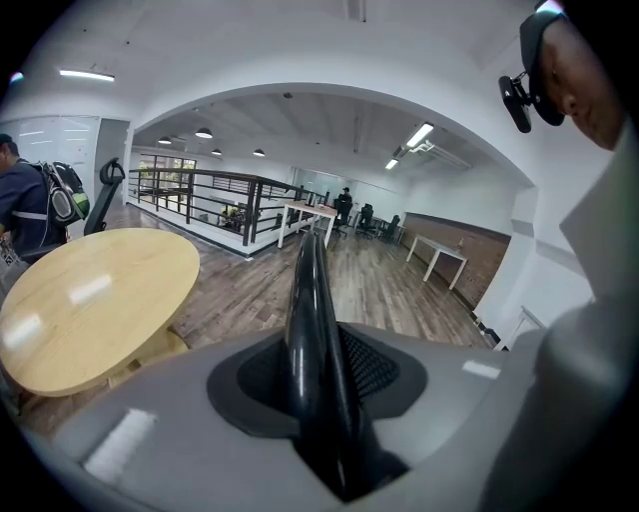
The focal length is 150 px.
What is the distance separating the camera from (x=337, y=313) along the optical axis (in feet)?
4.309

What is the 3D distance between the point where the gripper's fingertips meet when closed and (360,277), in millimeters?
2152

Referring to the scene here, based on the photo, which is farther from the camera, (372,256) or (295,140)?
(295,140)

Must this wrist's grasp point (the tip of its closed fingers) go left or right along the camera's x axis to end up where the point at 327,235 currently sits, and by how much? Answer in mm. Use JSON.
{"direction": "right", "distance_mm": 196}

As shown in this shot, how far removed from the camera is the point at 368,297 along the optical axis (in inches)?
66.20

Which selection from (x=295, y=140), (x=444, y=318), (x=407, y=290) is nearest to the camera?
(x=444, y=318)

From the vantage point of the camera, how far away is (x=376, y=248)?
407.2 centimetres

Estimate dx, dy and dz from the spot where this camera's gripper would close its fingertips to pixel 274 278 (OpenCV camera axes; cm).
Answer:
(-44.3, 22.8, 147.7)

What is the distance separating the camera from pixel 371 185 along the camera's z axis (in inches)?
215.23

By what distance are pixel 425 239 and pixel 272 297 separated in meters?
3.601

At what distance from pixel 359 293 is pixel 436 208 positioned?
4051mm

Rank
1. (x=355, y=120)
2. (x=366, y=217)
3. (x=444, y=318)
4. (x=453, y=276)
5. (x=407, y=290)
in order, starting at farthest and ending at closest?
(x=366, y=217) > (x=355, y=120) > (x=453, y=276) > (x=407, y=290) > (x=444, y=318)

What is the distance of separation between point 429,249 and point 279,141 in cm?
685.7

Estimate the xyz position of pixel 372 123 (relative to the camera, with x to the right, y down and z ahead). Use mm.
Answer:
(1680, -3699, 3361)

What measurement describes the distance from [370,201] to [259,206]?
196.12 inches

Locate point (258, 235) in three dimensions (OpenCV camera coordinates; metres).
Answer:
(-0.894, -0.273, 2.306)

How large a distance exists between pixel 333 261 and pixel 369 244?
7.785 ft

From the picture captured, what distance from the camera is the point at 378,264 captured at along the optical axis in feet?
9.430

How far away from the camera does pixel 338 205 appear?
12.900ft

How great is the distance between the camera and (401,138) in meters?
3.536

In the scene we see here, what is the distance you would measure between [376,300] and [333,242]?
2.026 m

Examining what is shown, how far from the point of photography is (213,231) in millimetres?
2031

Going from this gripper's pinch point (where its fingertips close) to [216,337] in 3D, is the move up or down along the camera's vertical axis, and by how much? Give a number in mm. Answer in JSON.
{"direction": "down", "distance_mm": 492}

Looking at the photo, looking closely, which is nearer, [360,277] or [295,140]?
[360,277]

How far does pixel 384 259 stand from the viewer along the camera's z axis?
3.289 meters

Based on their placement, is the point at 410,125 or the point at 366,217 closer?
the point at 410,125

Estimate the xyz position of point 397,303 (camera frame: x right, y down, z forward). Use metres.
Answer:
(1.047, 0.638, 1.689)
